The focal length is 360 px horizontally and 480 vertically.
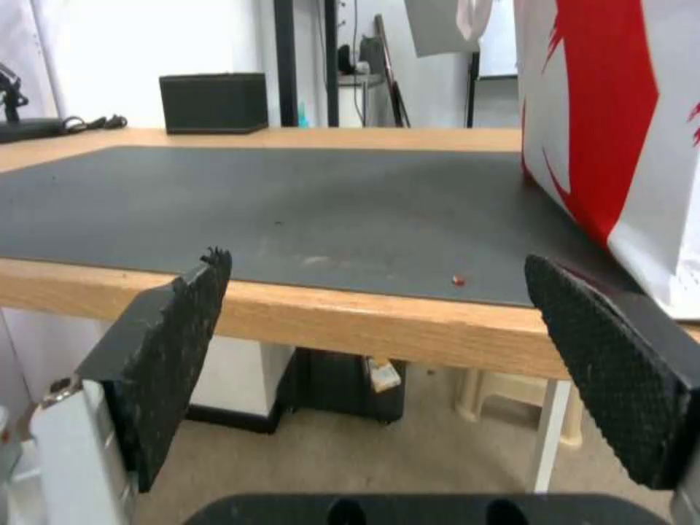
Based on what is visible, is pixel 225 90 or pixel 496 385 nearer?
pixel 225 90

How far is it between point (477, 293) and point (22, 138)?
3.359 ft

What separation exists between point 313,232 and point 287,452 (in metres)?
0.947

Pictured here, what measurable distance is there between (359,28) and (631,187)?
3.024 m

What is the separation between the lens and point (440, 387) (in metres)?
1.332

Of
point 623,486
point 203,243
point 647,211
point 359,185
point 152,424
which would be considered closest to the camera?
point 152,424

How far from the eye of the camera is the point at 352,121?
2028mm

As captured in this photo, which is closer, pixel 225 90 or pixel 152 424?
pixel 152 424

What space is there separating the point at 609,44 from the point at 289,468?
3.621 feet

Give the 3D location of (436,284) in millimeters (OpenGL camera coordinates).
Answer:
(62, -12, -261)

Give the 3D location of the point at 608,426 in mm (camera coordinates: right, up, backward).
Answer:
(65, -31, -89)

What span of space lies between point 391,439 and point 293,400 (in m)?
0.346

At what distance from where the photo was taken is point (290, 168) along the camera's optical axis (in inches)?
20.57

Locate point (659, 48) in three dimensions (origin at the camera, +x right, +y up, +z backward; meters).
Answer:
(0.166, 0.086, -0.191)

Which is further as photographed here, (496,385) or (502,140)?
(496,385)

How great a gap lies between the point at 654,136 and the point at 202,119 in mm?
813

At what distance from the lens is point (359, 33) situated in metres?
2.905

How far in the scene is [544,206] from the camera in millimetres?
377

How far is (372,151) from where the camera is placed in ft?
1.981

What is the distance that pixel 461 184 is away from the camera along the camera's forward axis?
44.4cm

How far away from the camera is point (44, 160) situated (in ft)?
2.121

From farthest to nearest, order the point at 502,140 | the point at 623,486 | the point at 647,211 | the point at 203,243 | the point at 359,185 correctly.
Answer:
the point at 623,486 > the point at 502,140 > the point at 359,185 > the point at 203,243 > the point at 647,211

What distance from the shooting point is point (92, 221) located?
1.247 ft
